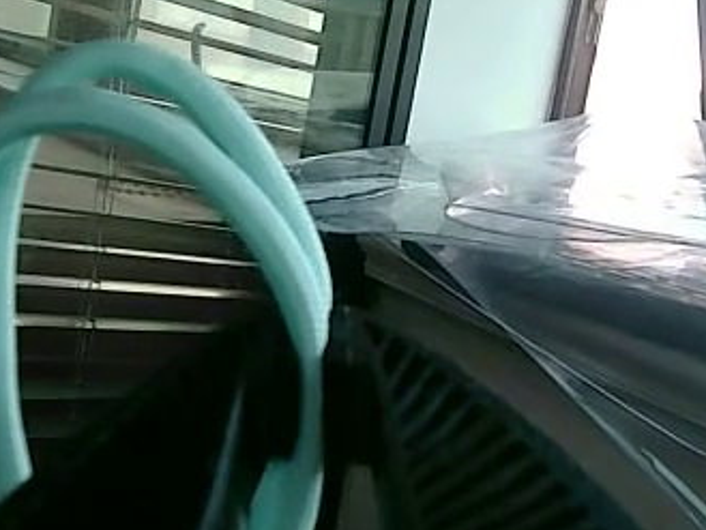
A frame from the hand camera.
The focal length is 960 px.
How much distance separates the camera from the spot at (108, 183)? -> Roughly 571 millimetres.
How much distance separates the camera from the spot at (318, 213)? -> Roughly 481 millimetres.
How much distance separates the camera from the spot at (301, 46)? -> Roughly 634 millimetres.
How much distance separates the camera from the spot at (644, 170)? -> Roughly 564 millimetres.
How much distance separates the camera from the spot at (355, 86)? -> Roughly 660 millimetres.
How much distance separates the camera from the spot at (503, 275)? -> Roughly 465 millimetres.
